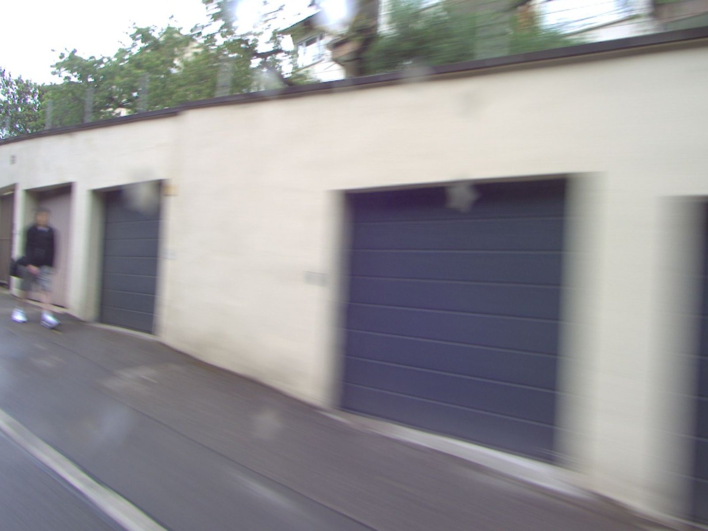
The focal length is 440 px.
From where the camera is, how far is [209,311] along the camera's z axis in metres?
5.55

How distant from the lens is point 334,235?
4.64 m

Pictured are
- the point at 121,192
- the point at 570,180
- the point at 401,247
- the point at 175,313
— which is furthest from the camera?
the point at 121,192

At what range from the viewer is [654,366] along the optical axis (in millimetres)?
3054

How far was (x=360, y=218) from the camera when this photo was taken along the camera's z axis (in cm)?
465

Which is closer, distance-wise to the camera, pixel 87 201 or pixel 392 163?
pixel 392 163

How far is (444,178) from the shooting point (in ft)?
13.0

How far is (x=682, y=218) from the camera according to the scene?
3.04 metres

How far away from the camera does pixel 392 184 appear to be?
4232 millimetres

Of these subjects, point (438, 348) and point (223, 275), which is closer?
point (438, 348)

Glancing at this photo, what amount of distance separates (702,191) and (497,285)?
1.54 metres

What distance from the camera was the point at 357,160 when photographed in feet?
14.7

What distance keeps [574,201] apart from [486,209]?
0.70 meters

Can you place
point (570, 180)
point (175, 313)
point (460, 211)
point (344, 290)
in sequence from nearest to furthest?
point (570, 180)
point (460, 211)
point (344, 290)
point (175, 313)

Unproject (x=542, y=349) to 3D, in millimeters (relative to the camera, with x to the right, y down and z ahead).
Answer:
(1568, 670, 3606)

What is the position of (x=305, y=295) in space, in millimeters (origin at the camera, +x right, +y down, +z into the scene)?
(-526, 319, 4743)

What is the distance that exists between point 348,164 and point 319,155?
1.28 ft

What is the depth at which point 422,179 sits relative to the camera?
160 inches

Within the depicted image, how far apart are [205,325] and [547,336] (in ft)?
13.2

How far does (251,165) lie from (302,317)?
1895mm

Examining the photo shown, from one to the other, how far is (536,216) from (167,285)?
4.96 m

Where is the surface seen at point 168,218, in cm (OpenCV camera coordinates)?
(-263, -64, 624)
